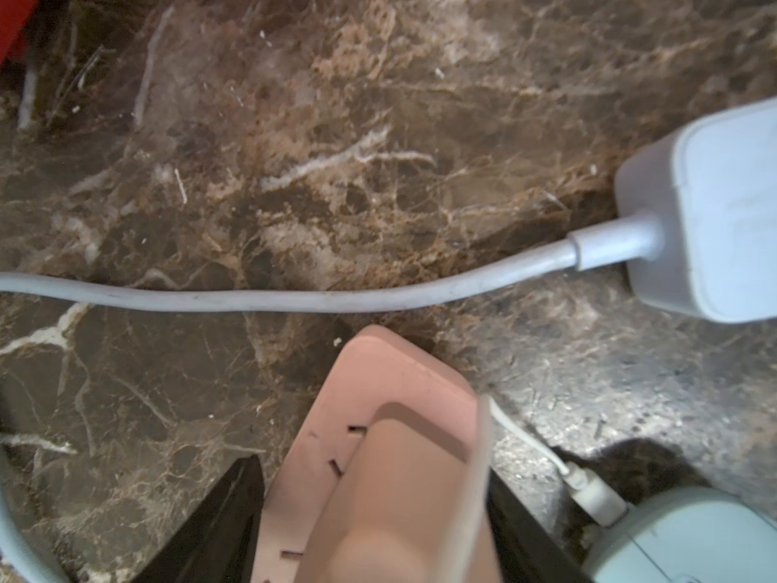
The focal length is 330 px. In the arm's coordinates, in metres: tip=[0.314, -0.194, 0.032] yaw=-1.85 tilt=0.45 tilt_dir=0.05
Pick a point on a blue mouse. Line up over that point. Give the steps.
Blue mouse: at (704, 539)
Where the gripper would land: (358, 476)
Error right in the picture ~ 0.090 m
Error up in the picture ~ -0.008 m
Picture right, in the arm's axes = (cos(yaw), sin(yaw)) = (cos(-1.85), sin(-1.85)) = (-0.276, -0.961)
Picture up, in the arm's axes = (-sin(yaw), cos(yaw)) = (0.961, -0.276)
Move = error right * picture right + error up * picture up = 0.090 * (-0.276, -0.961) + (-0.008) * (0.961, -0.276) = (-0.033, -0.084) m
New position = tip + move = (0.314, -0.194) + (-0.033, -0.084) = (0.281, -0.278) m
Length of the move = sqrt((-0.033)**2 + (-0.084)**2) = 0.090 m
Lined up to begin with (within 0.02 m)? 0.090 >= 0.02, so no
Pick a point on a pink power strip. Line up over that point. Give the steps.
Pink power strip: at (381, 394)
Where the gripper would land: (358, 476)
Error right in the picture ~ 0.007 m
Error up in the picture ~ 0.025 m
Picture right, in the arm's axes = (cos(yaw), sin(yaw)) = (cos(-1.85), sin(-1.85)) = (-0.276, -0.961)
Picture up, in the arm's axes = (-sin(yaw), cos(yaw)) = (0.961, -0.276)
Move = error right * picture right + error up * picture up = 0.007 * (-0.276, -0.961) + 0.025 * (0.961, -0.276) = (0.022, -0.014) m
New position = tip + move = (0.314, -0.194) + (0.022, -0.014) = (0.336, -0.208) m
Length of the move = sqrt(0.022**2 + (-0.014)**2) = 0.026 m
Lined up to begin with (within 0.02 m)? 0.026 >= 0.02, so no
